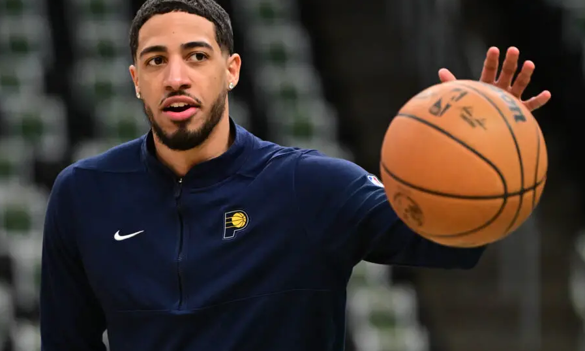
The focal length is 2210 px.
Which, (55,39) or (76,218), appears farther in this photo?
(55,39)

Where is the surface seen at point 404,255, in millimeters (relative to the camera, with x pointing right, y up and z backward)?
(269, -192, -5312)

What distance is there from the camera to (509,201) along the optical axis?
488 cm

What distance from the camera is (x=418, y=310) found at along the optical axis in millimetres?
15921

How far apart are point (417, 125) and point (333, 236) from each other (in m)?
0.73

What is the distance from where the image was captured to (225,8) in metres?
23.3

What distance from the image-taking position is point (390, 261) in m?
5.43

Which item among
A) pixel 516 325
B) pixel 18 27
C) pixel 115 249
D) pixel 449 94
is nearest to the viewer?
pixel 449 94

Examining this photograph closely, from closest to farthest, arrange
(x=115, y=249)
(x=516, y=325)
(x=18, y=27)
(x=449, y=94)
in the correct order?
(x=449, y=94), (x=115, y=249), (x=516, y=325), (x=18, y=27)

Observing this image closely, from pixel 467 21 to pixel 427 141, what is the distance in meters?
19.2

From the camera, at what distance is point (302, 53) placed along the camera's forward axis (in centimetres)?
2321

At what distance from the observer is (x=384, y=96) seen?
23064 mm

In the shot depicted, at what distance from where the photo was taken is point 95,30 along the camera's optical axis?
2164cm

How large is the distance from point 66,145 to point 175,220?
42.2ft

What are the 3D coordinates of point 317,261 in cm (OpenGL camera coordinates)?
(6, -22, -564)

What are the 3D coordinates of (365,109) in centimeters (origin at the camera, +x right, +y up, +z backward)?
(75, 67, -2275)

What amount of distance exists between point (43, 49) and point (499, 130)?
16.5 meters

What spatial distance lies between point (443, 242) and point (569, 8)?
638 inches

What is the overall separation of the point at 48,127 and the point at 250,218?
13.1m

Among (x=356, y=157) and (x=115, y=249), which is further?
(x=356, y=157)

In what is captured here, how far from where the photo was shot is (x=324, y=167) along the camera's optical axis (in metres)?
5.70

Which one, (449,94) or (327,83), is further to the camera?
(327,83)

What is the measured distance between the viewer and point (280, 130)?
65.0ft
